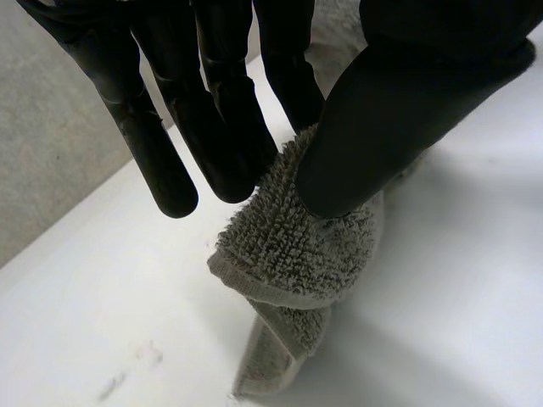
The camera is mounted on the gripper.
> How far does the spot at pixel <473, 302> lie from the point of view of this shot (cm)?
The camera is 20.3cm from the spot at pixel <473, 302>.
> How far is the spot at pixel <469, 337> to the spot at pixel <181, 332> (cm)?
My estimate is 21.7cm.
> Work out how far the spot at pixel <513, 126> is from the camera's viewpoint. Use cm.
Looks like 30.6cm.
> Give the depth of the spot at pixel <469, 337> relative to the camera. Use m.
Estimated at 0.190m.
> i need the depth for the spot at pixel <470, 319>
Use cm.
I'd say 19.7cm.
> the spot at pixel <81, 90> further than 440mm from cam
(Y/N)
Y
